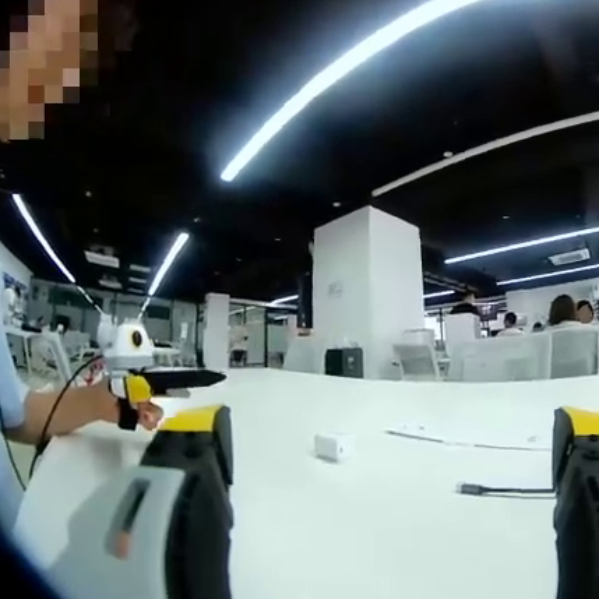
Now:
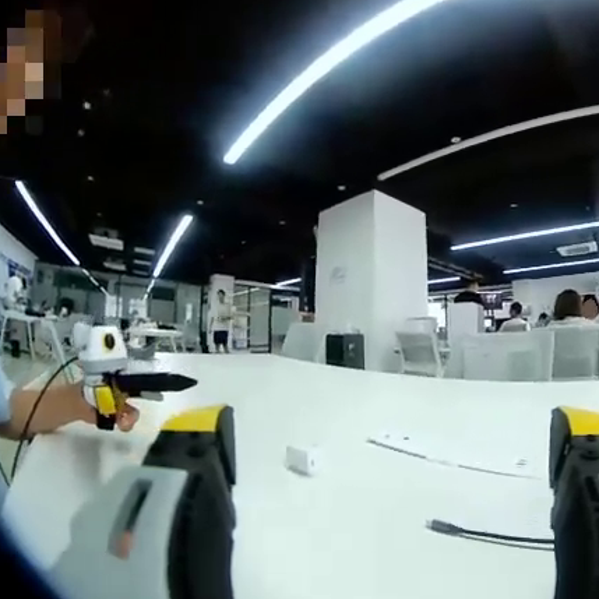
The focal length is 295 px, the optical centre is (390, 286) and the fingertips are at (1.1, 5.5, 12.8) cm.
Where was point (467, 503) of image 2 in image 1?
[485, 473]
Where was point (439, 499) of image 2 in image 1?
[462, 470]
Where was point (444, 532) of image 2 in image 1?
[472, 493]
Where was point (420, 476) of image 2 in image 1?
[439, 457]
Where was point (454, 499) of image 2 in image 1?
[473, 471]
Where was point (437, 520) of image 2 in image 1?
[466, 483]
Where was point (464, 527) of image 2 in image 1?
[490, 486]
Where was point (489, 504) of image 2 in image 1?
[506, 472]
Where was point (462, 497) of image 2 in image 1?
[480, 469]
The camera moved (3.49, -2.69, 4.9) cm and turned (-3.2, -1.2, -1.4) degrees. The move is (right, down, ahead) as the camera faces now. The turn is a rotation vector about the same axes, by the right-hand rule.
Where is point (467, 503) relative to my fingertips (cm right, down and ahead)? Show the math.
Match in image 1: (485, 473)
Lens distortion: too large to triangulate
Depth by eye ≈ 24.4 cm
Right of the camera ≈ 8.2 cm
Down from the camera ≈ 23.2 cm
Offset = (right, down, depth) − fingertips = (8.2, 23.2, 24.4) − (1.1, 5.5, 12.8) = (7.1, 17.7, 11.6) cm
Is that point where the fingertips would close? no
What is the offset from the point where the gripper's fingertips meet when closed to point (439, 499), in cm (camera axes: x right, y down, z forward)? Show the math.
Match in image 1: (462, 470)
Lens distortion: too large to triangulate
Depth by eye ≈ 25.9 cm
Right of the camera ≈ 5.3 cm
Down from the camera ≈ 23.4 cm
Offset = (right, down, depth) − fingertips = (5.3, 23.4, 25.9) − (1.1, 5.5, 12.8) = (4.2, 17.9, 13.1) cm
Is that point where the fingertips would close? no
